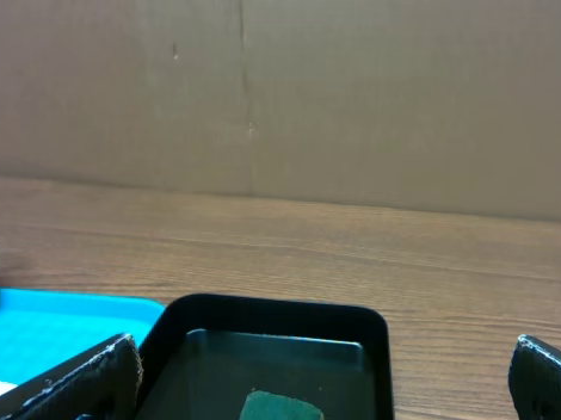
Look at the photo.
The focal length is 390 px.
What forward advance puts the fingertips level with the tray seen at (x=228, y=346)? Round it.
19 cm
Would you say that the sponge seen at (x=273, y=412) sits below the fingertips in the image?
Yes
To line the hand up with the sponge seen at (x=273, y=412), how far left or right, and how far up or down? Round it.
Left: 3 cm and down: 15 cm
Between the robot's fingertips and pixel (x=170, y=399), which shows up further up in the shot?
The robot's fingertips
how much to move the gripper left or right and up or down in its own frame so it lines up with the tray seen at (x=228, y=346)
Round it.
Left: 8 cm and down: 17 cm
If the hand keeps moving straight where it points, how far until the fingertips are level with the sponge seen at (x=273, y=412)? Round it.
11 cm
